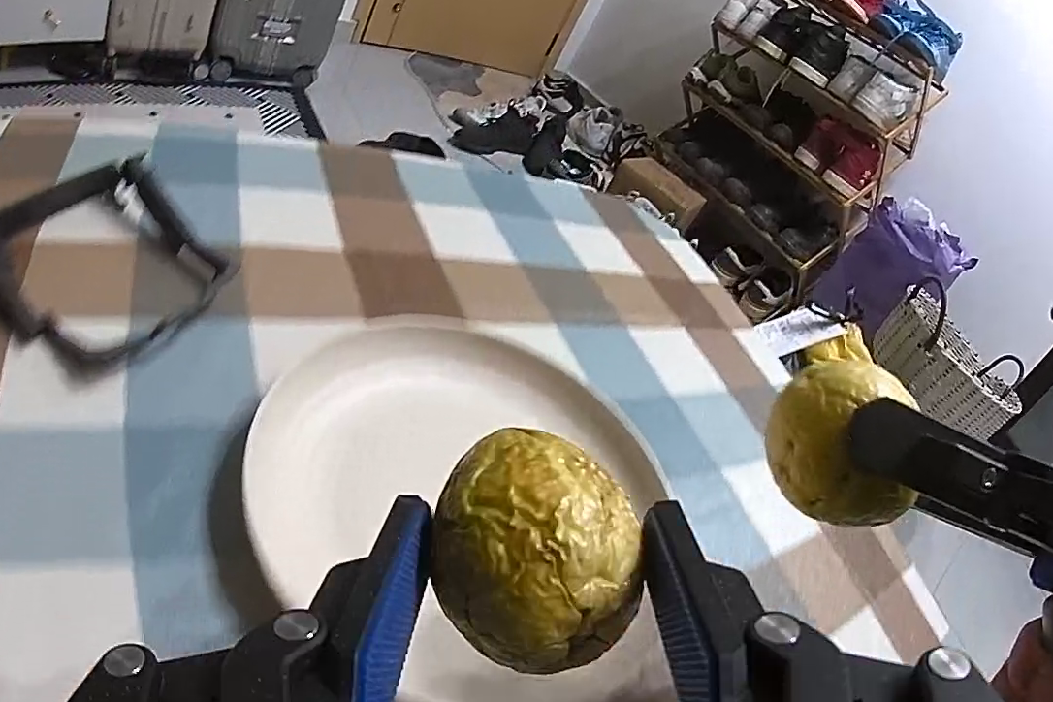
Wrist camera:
Mirror this picture across its horizontal midline: is the white plate at (321, 449) now right or left of centre?
A: right B: left
B
Which side of the image centre has room free of the white plate at (321, 449), left or right?
A: left B: right
B
